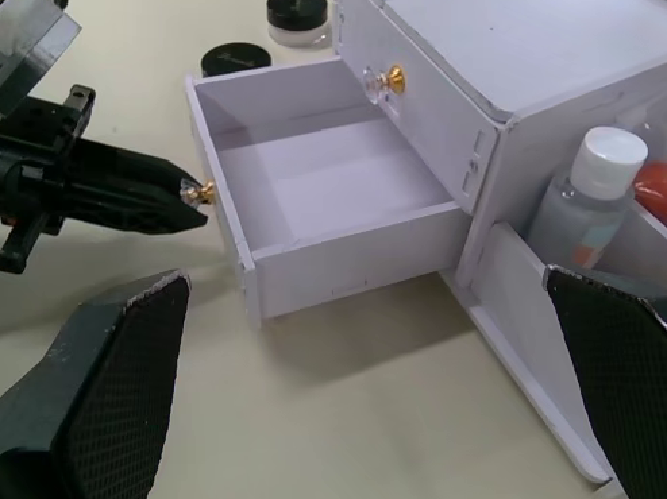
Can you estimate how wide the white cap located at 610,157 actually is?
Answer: 0.9 in
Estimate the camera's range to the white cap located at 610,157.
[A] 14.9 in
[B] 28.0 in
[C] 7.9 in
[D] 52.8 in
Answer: C
